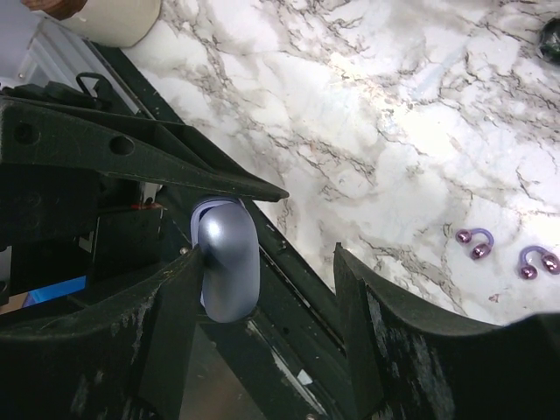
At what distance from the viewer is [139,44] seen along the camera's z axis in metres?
0.471

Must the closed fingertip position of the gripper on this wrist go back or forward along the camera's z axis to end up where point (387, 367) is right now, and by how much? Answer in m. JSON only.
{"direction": "back", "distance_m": 0.074}

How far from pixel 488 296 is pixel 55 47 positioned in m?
0.694

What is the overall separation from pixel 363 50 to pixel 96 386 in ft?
1.172

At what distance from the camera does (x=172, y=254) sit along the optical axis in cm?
43.9

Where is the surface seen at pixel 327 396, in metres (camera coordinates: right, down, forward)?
(0.047, 0.193, 0.356)

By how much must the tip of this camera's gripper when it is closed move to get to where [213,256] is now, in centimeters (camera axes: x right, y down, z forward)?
(-2.5, 0.0, 0.4)

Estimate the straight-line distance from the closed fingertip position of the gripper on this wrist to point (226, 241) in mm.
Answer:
20

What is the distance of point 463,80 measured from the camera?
0.993 ft

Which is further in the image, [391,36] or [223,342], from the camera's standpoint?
[223,342]

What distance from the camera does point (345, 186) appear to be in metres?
0.348

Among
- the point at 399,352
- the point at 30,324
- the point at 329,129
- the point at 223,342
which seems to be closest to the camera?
the point at 399,352

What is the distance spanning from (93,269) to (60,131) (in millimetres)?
83

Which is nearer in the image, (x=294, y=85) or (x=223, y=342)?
(x=294, y=85)

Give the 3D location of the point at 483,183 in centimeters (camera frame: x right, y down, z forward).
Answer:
(17.5, -2.5, 29.6)

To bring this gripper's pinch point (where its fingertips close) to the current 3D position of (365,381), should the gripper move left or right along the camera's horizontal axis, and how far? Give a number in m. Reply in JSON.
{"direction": "right", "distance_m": 0.030}

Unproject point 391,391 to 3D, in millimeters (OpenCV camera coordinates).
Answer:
(23, 38, 72)

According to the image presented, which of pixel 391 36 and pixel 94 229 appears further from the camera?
pixel 391 36

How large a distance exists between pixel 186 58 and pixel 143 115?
0.095 m

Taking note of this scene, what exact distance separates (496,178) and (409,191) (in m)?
0.071

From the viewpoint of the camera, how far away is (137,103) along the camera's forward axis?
46.8cm

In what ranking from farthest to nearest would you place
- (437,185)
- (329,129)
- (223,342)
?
(223,342) > (329,129) > (437,185)

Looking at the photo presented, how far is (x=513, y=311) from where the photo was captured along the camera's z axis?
286 millimetres

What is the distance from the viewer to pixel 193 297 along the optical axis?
0.130m

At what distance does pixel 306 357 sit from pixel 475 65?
1.070 feet

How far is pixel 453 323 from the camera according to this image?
69 mm

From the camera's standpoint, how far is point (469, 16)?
0.301m
